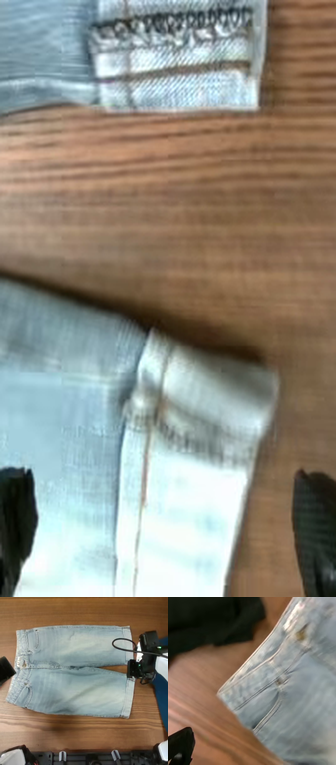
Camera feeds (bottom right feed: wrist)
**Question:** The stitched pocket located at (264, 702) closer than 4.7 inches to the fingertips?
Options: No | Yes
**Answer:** No

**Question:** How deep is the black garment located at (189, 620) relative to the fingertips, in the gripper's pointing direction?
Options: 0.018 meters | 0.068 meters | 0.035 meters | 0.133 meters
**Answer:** 0.133 meters

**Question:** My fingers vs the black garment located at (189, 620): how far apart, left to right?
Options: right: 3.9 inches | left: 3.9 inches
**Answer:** left: 3.9 inches

